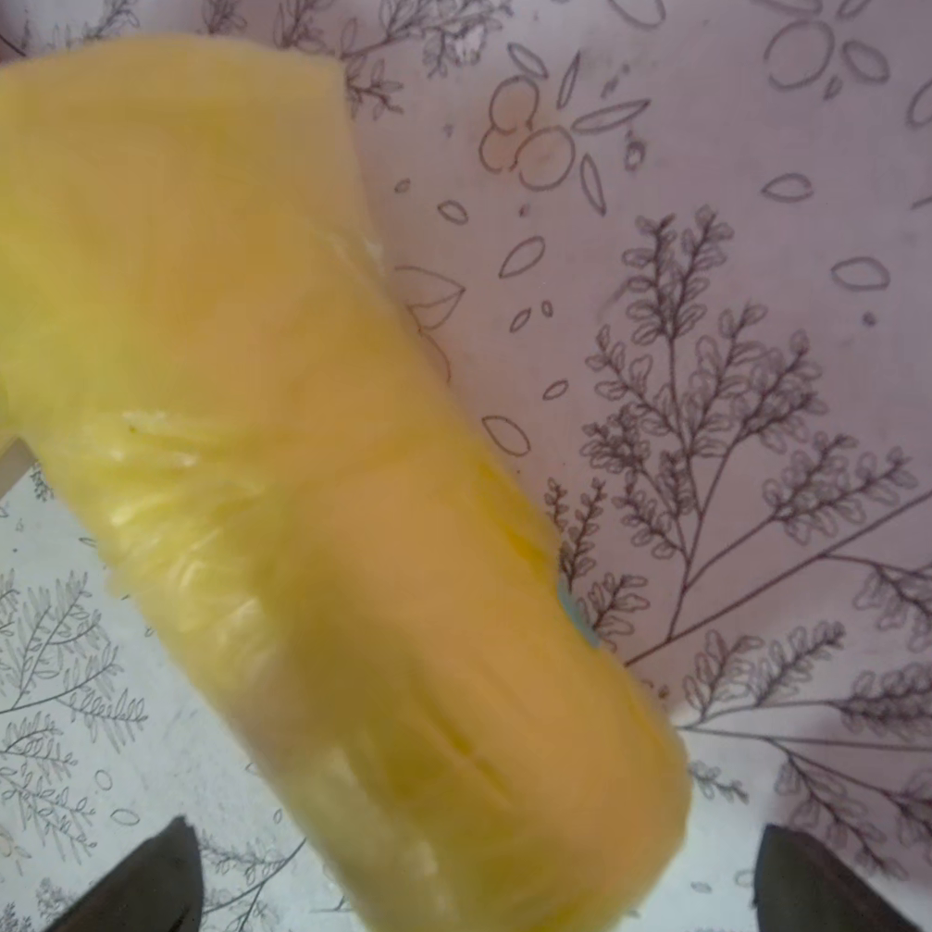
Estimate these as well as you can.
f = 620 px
Is the loose yellow roll at (286, 516) at a distance of less than 2.6 cm from the tips of the gripper fingers? Answer: no
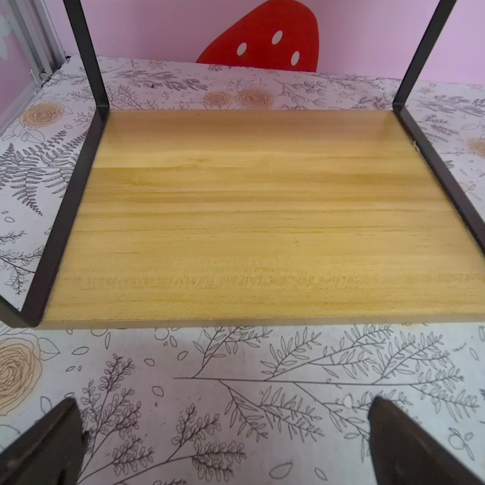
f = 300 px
Is the lowest board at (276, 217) at a distance of less than 22 cm from the tips of the gripper fingers? Answer: yes
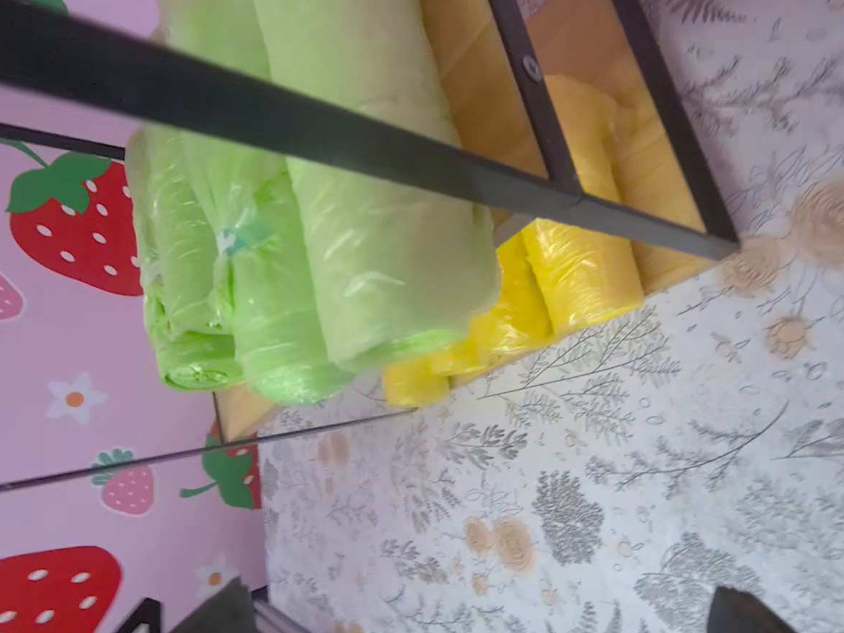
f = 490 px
Is the green rolls at (330, 188) at a distance of less than 4 cm from the tips of the gripper fingers? Answer: no
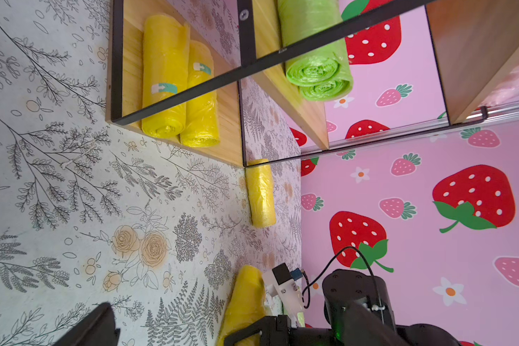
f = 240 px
Is the yellow roll at (242, 309) at a distance of less than 74 cm from the tips of the gripper fingers? Answer: yes
